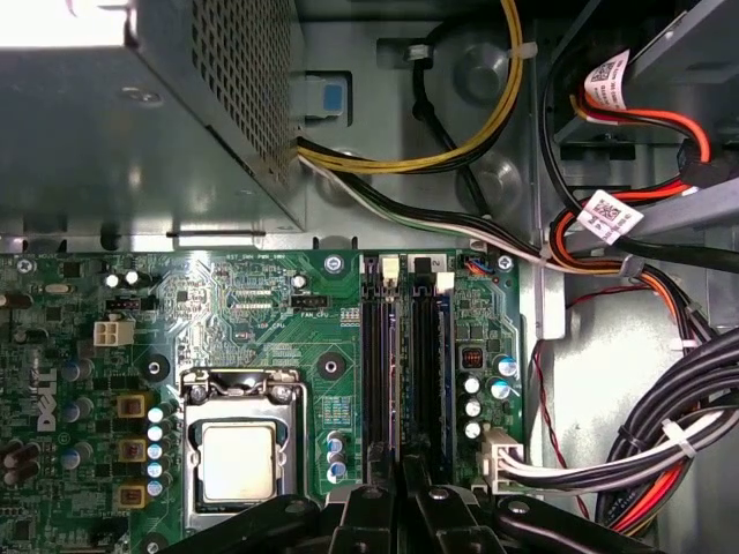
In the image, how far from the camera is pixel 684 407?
0.140 meters

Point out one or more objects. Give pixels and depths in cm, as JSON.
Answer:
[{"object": "green motherboard", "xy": [267, 313], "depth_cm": 19.4}, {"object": "processor socket", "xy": [239, 456], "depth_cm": 18.5}]

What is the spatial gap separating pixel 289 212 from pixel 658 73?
127mm

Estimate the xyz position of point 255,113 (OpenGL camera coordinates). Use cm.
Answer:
(-3.0, 4.4, -11.9)

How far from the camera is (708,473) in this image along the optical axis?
0.209 meters

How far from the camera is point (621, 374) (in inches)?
8.19

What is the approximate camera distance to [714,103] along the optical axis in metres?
0.159

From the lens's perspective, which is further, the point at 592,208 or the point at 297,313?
the point at 297,313

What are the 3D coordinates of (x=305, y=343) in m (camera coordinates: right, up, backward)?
(-0.027, -0.026, -0.193)

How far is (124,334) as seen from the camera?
0.609 ft

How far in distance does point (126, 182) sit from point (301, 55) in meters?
0.112

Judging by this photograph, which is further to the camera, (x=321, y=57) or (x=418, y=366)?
(x=321, y=57)

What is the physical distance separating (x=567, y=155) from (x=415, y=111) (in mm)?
71

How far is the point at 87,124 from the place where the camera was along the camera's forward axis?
7.8cm

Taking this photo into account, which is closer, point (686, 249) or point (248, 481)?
point (686, 249)

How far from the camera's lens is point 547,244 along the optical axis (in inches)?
7.44

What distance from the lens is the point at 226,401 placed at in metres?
0.187

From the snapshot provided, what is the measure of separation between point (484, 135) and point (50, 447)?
0.216m
